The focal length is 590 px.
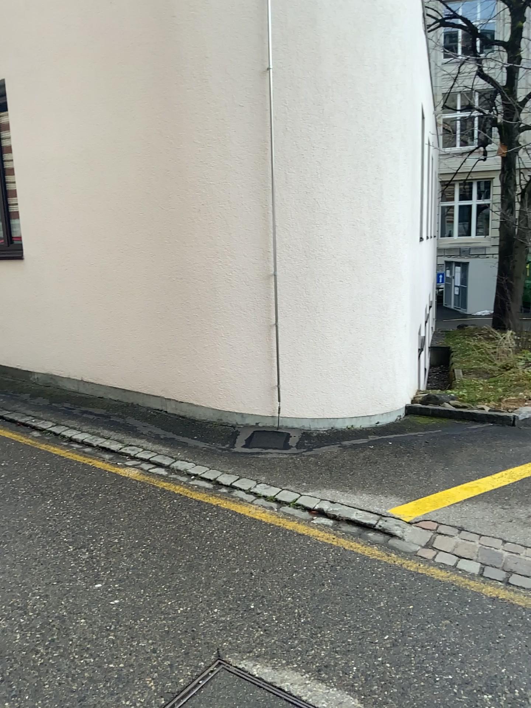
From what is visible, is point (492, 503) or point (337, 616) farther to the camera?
point (492, 503)

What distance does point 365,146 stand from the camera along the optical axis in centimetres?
478

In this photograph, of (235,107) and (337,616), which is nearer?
(337,616)

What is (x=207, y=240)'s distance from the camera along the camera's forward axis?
4715 mm

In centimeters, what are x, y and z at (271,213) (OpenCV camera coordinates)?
(5, -104, 458)

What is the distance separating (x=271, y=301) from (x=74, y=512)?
2170 millimetres

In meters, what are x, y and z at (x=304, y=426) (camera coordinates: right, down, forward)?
(0.34, 0.67, 4.95)

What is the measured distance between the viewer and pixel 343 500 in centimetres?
362

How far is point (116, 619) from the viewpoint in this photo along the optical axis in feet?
8.09

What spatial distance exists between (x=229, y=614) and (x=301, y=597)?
0.34 m

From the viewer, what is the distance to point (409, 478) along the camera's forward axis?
3941mm

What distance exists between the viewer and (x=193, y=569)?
9.36 feet

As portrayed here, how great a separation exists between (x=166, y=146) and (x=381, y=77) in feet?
6.23

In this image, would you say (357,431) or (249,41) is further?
(357,431)

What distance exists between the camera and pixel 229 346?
483 cm

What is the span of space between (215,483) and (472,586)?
1.75m

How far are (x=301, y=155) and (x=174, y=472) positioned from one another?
8.41 ft

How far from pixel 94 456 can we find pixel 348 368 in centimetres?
216

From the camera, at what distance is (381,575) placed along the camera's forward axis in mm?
2809

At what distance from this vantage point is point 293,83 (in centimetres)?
443

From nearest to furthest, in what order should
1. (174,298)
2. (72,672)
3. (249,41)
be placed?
(72,672), (249,41), (174,298)

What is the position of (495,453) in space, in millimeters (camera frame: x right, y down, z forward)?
(1709, 795, 4355)

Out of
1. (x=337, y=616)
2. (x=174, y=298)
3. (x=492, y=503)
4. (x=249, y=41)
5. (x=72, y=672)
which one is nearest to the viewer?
(x=72, y=672)
